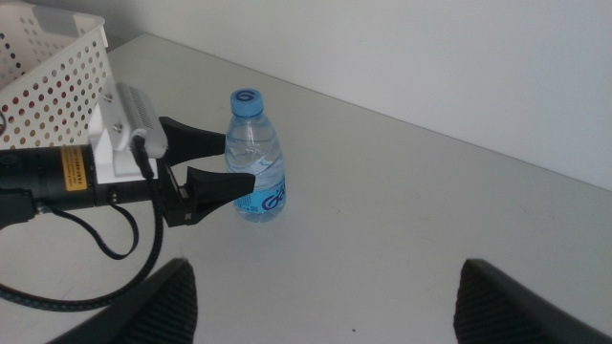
Tell me: the spot at pixel (x=120, y=46) or the bottle at (x=256, y=158), which is nearer the camera? Answer in a sentence.
Between the spot at pixel (x=120, y=46) and the bottle at (x=256, y=158), the one more in the foreground is the bottle at (x=256, y=158).
How far back is the spot at pixel (x=148, y=36) relative to the spot at pixel (x=535, y=115), as seen by the camera? Answer in a sentence.
From the camera, the spot at pixel (x=148, y=36) is more distant than the spot at pixel (x=535, y=115) by 29.6 centimetres.
Which has the larger distance to the camera, the spot at pixel (x=290, y=306) or the spot at pixel (x=205, y=225)? Answer in a sentence.
Looking at the spot at pixel (x=290, y=306) and the spot at pixel (x=205, y=225), the one further back is the spot at pixel (x=205, y=225).
The spot at pixel (x=544, y=266) closer than 30 centimetres to the lens?
No
depth of the spot at pixel (x=436, y=319)
Answer in a sentence.
The depth of the spot at pixel (x=436, y=319) is 44.0 centimetres.
